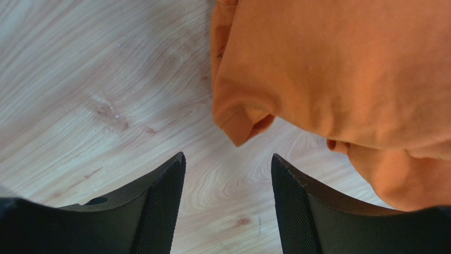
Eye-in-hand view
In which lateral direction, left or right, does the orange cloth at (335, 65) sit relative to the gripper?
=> right
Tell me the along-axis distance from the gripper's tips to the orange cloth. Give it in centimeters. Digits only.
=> 0.9
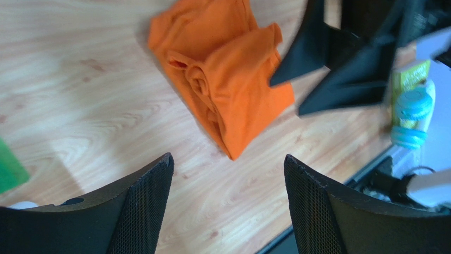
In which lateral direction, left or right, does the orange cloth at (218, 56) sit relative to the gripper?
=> left
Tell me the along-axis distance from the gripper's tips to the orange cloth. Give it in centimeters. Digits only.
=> 19.1
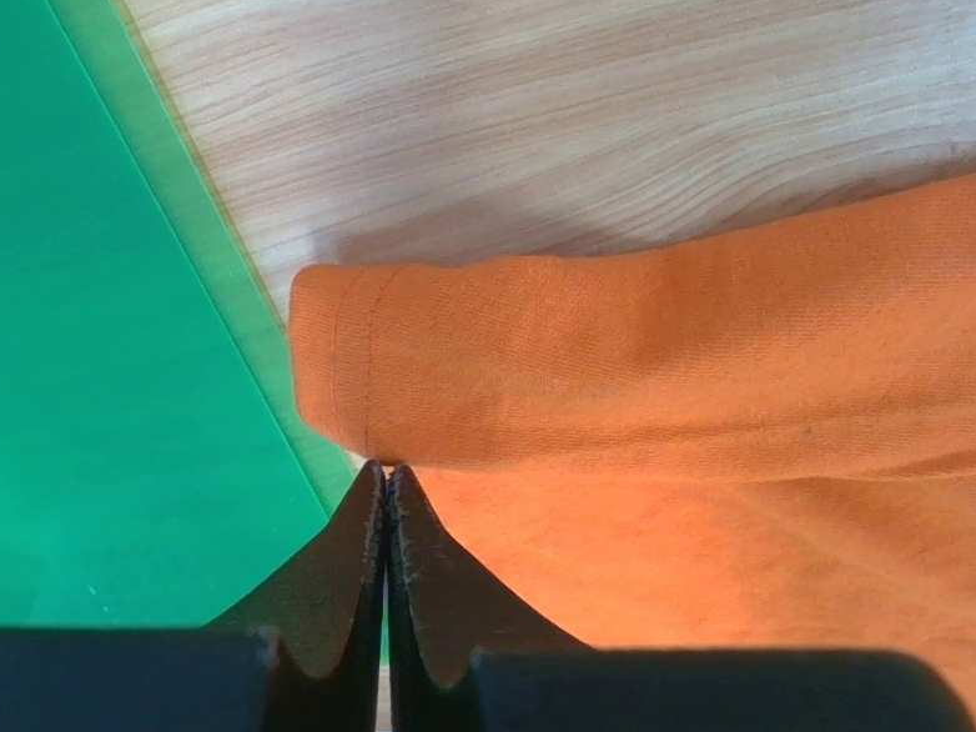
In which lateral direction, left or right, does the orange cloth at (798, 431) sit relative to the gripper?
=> right
